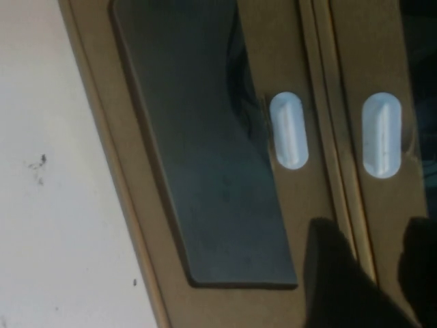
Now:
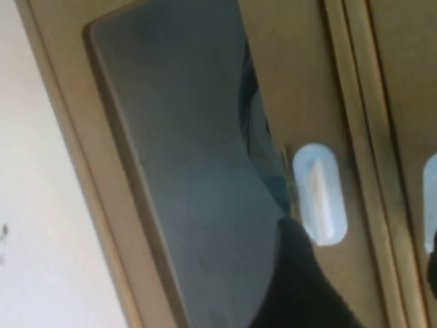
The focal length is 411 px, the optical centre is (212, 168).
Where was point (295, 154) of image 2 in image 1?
[272, 100]
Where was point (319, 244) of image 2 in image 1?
[288, 169]
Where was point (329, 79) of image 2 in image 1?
[297, 42]
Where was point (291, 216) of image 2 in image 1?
[268, 150]
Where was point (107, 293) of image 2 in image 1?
[118, 223]
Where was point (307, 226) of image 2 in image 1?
[279, 156]
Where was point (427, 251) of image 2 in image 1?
[365, 169]
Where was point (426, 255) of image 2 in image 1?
[364, 174]
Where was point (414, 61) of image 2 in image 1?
[357, 28]
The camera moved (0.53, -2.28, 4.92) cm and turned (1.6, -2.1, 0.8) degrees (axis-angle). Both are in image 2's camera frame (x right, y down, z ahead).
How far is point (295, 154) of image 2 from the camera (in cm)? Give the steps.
In image 1: (272, 100)
Lens distortion: small
Without the rotation = (272, 100) rotated by (-1.6, 2.1, -0.8) degrees = (286, 110)
Disparity in y = 110 - 154 = -44 px
Pixels from centre = 110 - 168 = -58 px
Depth = (focal length * move down - pixels from centre * move ahead) / disparity = (411 * (-2.28) - (-58) * 4.92) / (-44) = (-937.08 - (-285.36)) / (-44) = -651.72 / (-44) = 14.8 cm
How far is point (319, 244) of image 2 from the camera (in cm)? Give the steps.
In image 1: (288, 169)
Lens distortion: small
Without the rotation = (288, 169) rotated by (-1.6, 2.1, -0.8) degrees = (304, 179)
Disparity in y = 179 - 244 = -65 px
Pixels from centre = 179 - 168 = 11 px
Depth = (focal length * move down - pixels from centre * move ahead) / disparity = (411 * (-2.28) - 11 * 4.92) / (-65) = (-937.08 - 54.12) / (-65) = -991.2 / (-65) = 15.2 cm
